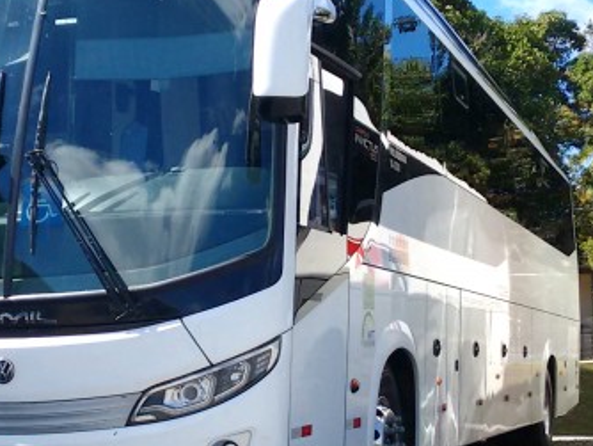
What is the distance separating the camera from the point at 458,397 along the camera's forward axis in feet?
32.4

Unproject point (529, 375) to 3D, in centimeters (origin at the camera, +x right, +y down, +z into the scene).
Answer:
(230, 151, 1329)

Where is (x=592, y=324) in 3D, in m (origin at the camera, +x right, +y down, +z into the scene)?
(8.99, 3.08, 41.05)

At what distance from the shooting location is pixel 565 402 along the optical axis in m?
15.7

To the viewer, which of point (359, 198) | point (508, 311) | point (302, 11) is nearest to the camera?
point (302, 11)

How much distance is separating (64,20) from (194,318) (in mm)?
1796

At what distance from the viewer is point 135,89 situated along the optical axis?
6.58m

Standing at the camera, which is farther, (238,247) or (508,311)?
(508,311)

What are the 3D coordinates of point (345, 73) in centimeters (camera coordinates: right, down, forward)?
(27, -83, 743)

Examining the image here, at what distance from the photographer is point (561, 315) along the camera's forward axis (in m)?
15.5

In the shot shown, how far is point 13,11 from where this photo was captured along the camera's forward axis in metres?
6.94

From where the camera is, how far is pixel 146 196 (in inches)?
249

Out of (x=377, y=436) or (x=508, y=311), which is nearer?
(x=377, y=436)

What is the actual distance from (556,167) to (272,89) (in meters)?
10.4

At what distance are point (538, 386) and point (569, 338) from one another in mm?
2415

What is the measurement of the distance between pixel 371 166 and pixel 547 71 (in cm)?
2673

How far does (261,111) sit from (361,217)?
1.50 m

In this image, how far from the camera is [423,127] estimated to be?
9162mm

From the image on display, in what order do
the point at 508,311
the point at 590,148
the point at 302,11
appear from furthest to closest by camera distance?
the point at 590,148 → the point at 508,311 → the point at 302,11

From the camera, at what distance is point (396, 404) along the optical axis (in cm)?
815

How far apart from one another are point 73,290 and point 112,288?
0.20 meters

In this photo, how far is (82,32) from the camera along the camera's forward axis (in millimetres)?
6772

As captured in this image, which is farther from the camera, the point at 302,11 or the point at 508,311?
the point at 508,311
